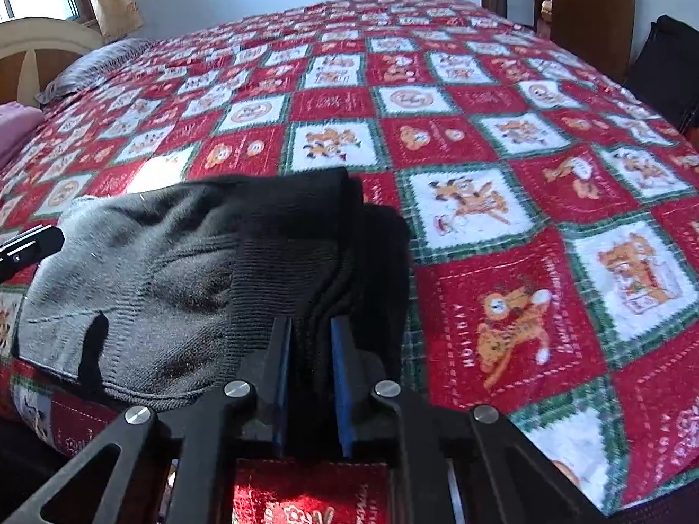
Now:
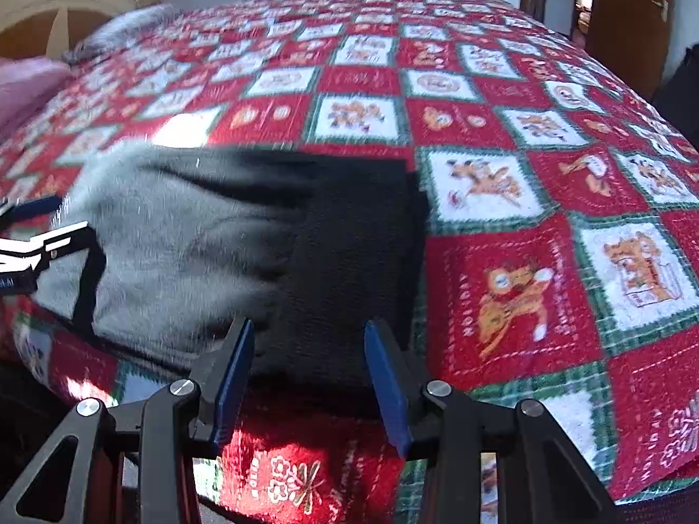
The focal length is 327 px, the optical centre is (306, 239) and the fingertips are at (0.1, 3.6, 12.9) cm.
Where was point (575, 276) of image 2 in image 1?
[573, 291]
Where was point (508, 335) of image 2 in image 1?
[511, 363]
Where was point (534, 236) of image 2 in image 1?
[526, 254]
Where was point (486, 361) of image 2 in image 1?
[491, 392]
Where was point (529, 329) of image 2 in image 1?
[531, 355]
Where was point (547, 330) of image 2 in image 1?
[550, 352]
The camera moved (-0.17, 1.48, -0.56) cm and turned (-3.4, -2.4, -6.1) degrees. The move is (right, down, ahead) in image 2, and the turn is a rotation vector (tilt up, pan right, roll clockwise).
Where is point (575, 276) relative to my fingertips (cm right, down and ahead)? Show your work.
In image 1: (573, 291)
Lens distortion: too large to triangulate
Depth by eye: about 12.7 cm
Right of the camera: about 14.1 cm
Down from the camera: about 1.9 cm
Offset = (right, down, depth) - fingertips = (14.1, 1.9, 12.7) - (0.1, 3.6, 12.9) = (14.0, -1.7, -0.2) cm
Between the fingers? no
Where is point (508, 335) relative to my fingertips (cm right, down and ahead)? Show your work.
In image 1: (511, 363)
Lens distortion: too large to triangulate
Depth by eye: about 12.4 cm
Right of the camera: about 9.2 cm
Down from the camera: about 4.4 cm
Offset = (right, down, depth) - fingertips = (9.2, 4.4, 12.4) - (0.1, 3.6, 12.9) = (9.1, 0.8, -0.5) cm
Between the fingers? no
